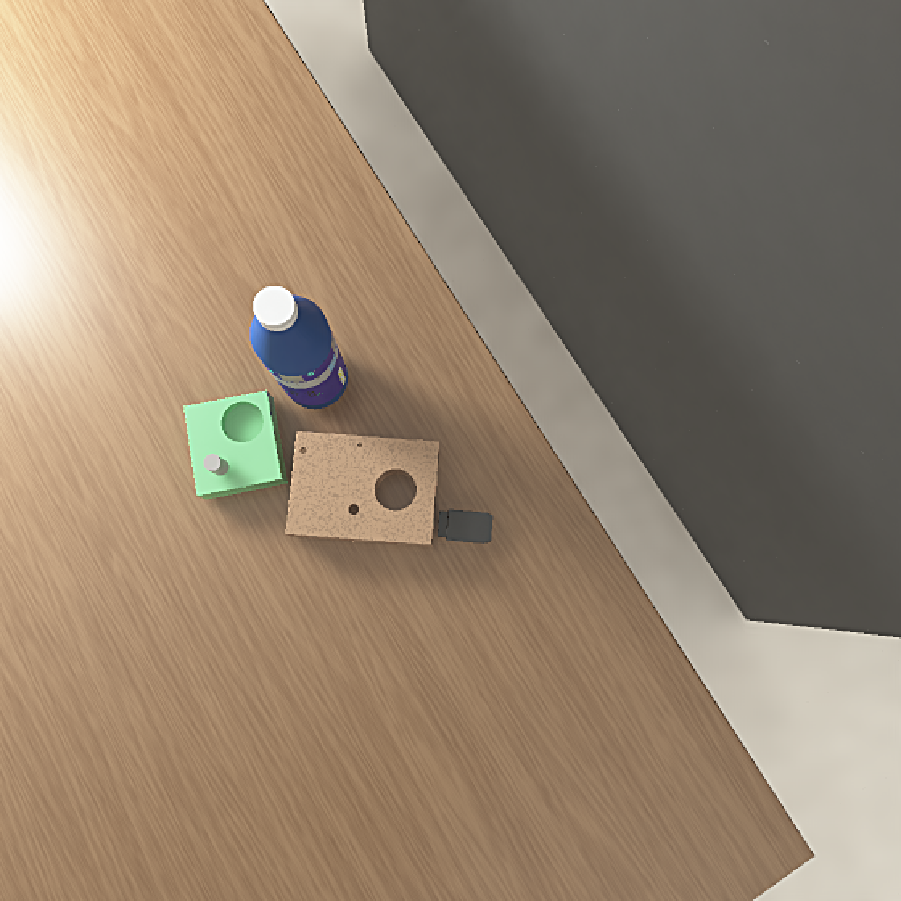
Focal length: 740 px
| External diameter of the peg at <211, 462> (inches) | 0.6 inches |
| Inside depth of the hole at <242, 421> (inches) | 0.5 inches |
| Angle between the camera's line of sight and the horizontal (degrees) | 80 deg |
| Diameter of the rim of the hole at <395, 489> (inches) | 1.5 inches |
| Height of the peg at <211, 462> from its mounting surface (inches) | 1.1 inches |
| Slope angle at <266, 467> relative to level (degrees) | 0 deg |
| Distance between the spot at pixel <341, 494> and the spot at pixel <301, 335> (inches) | 6.6 inches |
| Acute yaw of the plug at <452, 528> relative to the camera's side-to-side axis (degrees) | 5 deg |
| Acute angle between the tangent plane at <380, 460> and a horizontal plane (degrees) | 1 deg |
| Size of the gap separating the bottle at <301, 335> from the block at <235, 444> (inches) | 0.5 inches |
